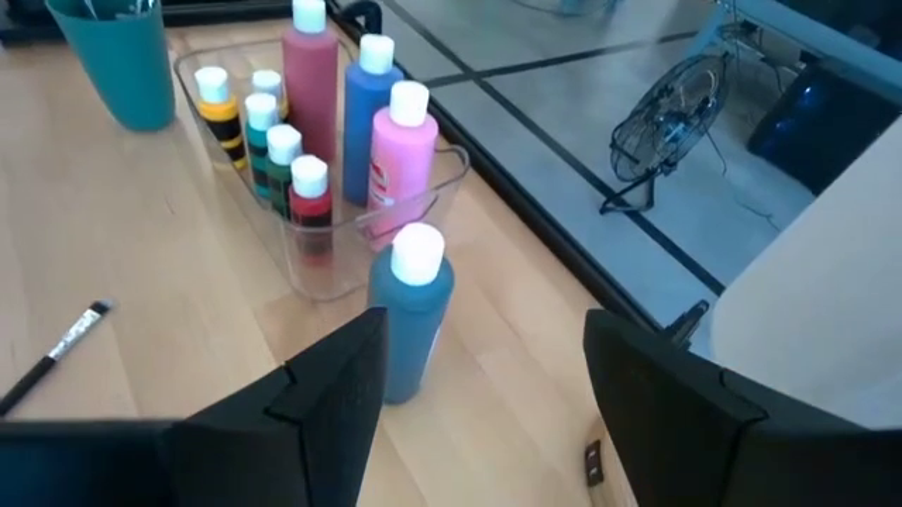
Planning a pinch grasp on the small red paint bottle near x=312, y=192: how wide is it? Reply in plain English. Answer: Side to side, the width of the small red paint bottle near x=312, y=192 is about 31 mm.
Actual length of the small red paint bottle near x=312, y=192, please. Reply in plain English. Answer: Based on the photo, the length of the small red paint bottle near x=312, y=192 is estimated at 85 mm.
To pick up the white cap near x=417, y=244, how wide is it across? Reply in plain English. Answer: The physical width of the white cap near x=417, y=244 comes out to 26 mm.
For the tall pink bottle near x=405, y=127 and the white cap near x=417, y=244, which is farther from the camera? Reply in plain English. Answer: Checking the tall pink bottle near x=405, y=127 against the white cap near x=417, y=244, the farther from the camera turns out to be the tall pink bottle.
